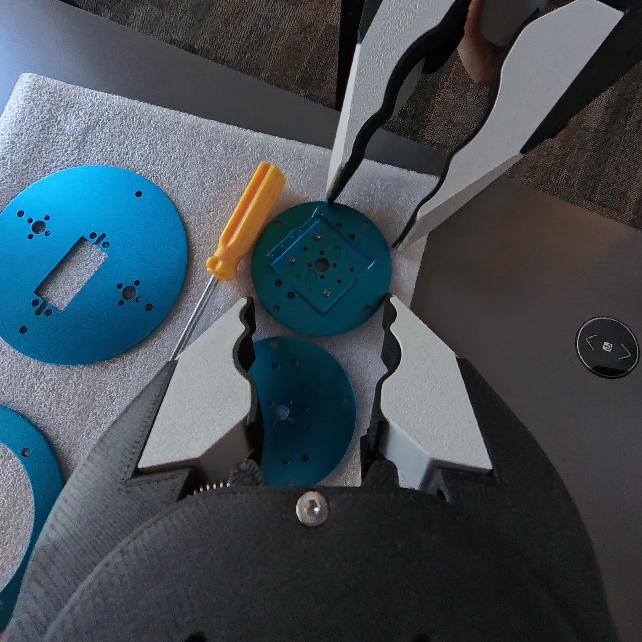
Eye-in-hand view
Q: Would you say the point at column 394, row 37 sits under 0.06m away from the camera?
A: No.
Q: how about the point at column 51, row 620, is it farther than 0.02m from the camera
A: Yes.
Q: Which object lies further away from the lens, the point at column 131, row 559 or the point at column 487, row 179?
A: The point at column 487, row 179.
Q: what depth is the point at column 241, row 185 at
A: Roughly 0.164m.
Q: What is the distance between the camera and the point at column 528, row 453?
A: Roughly 0.063m.
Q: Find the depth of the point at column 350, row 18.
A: Roughly 0.443m.
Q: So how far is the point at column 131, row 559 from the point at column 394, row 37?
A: Roughly 0.177m.
